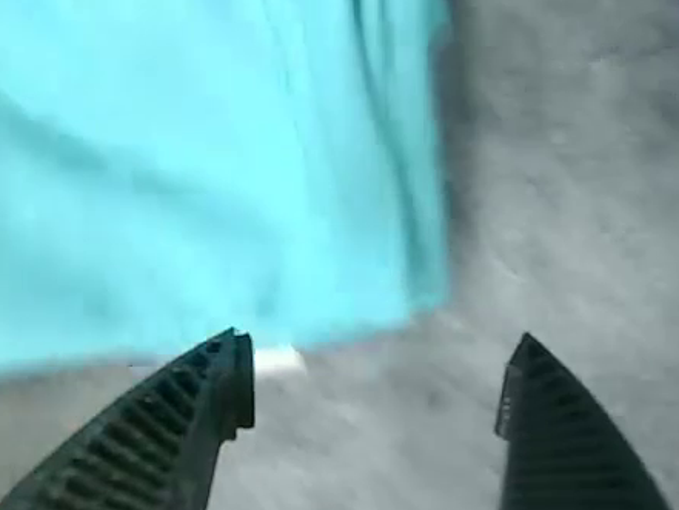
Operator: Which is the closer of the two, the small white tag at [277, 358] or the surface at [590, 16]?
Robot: The surface at [590, 16]
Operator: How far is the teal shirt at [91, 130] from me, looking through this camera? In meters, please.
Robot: Approx. 0.165 m
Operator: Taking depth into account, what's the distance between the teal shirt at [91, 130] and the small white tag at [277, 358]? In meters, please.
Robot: Approx. 0.075 m
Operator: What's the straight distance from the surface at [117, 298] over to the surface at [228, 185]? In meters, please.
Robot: Approx. 0.044 m
